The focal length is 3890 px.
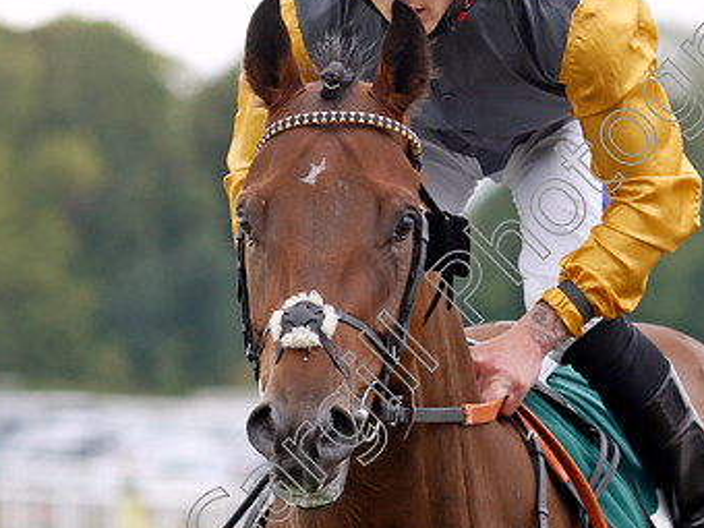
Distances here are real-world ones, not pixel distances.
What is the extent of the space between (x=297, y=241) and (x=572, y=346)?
1937 mm

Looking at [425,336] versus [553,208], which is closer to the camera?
[425,336]

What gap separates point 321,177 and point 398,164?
0.68ft

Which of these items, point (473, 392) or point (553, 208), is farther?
point (553, 208)

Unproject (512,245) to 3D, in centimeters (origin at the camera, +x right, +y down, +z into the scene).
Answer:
(32, -4, 781)

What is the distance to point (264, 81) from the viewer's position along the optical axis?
548cm

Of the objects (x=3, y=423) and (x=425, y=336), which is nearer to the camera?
(x=425, y=336)

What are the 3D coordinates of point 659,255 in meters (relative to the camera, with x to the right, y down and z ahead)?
(0.50, -0.01, 6.29)

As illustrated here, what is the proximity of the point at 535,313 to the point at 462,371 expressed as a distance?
1.13ft

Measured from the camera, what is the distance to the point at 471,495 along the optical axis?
18.3 feet

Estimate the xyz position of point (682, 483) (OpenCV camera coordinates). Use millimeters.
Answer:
(578, 385, 6828)

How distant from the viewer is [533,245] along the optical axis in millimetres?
7052

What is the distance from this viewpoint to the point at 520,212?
23.6 feet

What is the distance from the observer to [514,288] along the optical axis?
28.8ft

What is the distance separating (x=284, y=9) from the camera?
6.38m

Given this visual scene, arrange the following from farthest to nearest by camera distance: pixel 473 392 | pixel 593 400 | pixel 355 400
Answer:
pixel 593 400 > pixel 473 392 > pixel 355 400

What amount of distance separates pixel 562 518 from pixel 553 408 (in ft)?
2.13

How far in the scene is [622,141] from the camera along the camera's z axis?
6178 mm

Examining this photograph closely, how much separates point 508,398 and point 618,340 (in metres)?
1.05

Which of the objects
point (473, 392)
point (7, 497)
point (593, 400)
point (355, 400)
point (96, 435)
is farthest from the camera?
point (96, 435)

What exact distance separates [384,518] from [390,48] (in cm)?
65

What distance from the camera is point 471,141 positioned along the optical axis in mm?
6745

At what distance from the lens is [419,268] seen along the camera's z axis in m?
5.19
